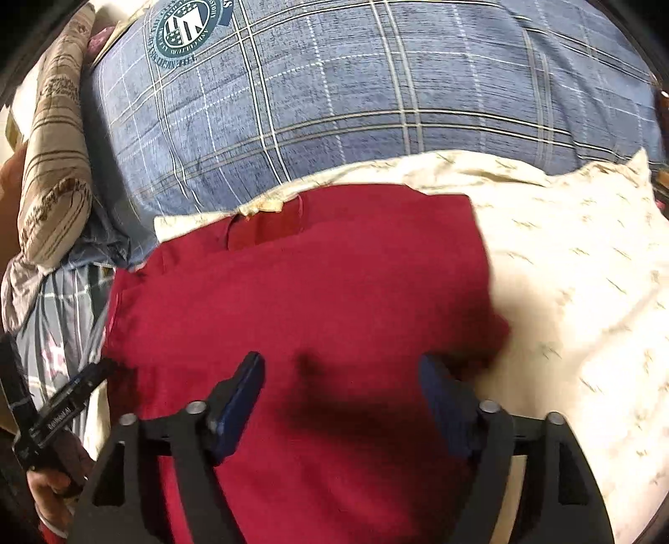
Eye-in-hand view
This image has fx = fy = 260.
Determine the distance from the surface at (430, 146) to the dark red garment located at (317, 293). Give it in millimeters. Best guess: 197 mm.
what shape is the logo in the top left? The logo is round.
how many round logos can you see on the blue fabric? Just one
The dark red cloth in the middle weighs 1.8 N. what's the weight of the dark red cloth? The dark red cloth weighs 1.8 N.
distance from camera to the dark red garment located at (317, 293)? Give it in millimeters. Somewhere near 173 mm.
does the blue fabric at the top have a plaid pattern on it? Yes, it has a plaid pattern of crossing lines.
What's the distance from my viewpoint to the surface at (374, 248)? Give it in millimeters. The camera is 179 mm from the surface at (374, 248).
